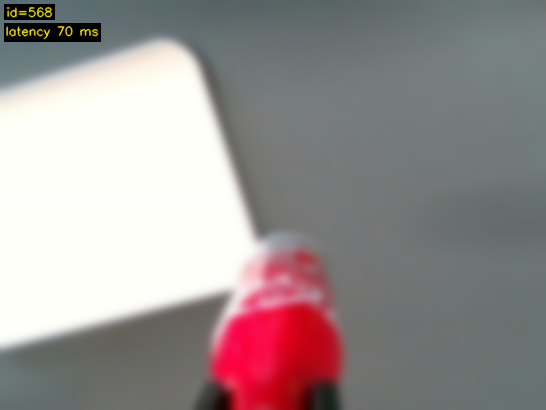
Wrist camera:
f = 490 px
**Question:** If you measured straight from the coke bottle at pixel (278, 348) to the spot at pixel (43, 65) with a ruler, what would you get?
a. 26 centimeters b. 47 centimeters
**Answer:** b.

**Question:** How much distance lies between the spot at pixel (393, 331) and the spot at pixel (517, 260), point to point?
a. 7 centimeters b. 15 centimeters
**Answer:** b.

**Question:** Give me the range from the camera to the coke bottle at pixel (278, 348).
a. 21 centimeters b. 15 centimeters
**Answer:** b.

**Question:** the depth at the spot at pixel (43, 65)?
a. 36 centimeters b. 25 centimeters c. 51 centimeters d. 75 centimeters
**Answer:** c.

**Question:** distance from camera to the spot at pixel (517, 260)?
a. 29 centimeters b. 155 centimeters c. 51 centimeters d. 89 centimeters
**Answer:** c.

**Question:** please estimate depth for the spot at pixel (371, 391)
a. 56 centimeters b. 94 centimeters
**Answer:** a.

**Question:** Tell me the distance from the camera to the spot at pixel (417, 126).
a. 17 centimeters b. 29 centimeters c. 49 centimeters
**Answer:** c.

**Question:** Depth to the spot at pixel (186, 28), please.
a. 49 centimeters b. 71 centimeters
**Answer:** a.

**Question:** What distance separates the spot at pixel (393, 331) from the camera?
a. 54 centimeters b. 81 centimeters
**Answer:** a.

